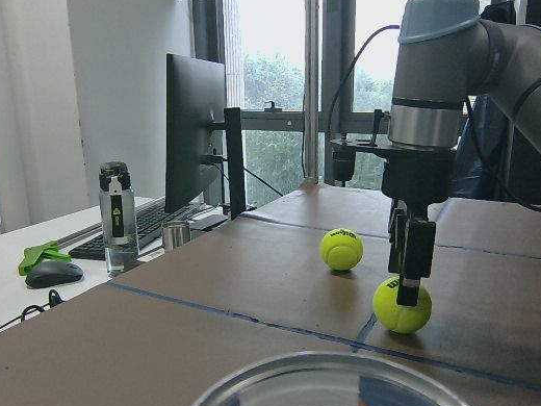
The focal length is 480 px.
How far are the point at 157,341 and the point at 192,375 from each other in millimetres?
87

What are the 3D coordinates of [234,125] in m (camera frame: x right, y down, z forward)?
(-0.090, -0.195, 1.227)

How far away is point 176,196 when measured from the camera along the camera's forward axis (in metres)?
1.062

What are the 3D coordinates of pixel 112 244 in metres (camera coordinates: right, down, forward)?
(-0.329, 0.086, 1.013)

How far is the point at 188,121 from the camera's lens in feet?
3.602

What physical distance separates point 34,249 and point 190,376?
2.708 feet

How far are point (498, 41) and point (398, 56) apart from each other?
0.339ft

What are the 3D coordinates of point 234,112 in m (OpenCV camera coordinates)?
(-0.090, -0.225, 1.219)

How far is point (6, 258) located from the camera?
3.790 feet

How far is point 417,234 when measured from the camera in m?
0.495

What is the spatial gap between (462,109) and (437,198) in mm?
94

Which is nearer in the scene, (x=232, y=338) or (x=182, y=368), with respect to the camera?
(x=182, y=368)

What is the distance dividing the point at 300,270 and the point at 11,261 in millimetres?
739

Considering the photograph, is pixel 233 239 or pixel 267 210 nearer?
pixel 233 239

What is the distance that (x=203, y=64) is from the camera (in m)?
1.168

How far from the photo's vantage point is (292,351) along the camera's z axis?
0.544 m

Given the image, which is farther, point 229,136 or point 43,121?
point 43,121

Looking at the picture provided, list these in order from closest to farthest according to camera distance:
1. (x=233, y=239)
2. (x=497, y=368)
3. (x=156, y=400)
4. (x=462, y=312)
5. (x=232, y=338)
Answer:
(x=156, y=400)
(x=497, y=368)
(x=232, y=338)
(x=462, y=312)
(x=233, y=239)

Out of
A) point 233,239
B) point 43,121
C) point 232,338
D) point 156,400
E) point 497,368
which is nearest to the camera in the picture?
point 156,400

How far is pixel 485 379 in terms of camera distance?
1.594 feet

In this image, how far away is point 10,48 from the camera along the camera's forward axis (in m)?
2.434

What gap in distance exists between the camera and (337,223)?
1048 mm

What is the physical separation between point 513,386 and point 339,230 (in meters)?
0.356
